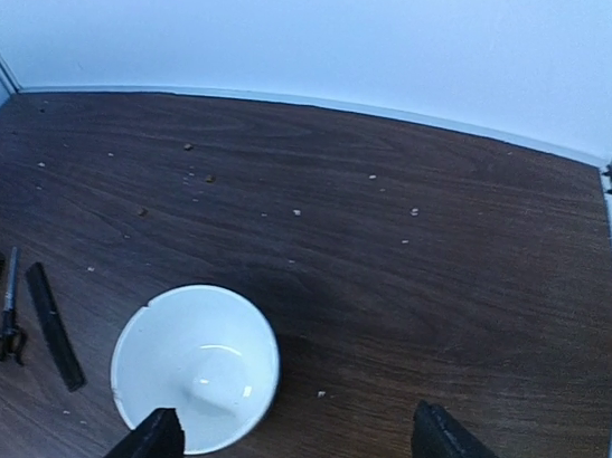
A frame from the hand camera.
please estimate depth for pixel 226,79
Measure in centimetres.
50.4 centimetres

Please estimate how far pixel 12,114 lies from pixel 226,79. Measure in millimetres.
504 millimetres

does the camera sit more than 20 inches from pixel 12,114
yes

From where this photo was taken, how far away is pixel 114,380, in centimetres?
22.0 centimetres

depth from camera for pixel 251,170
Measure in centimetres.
40.5 centimetres

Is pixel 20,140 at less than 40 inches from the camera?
yes

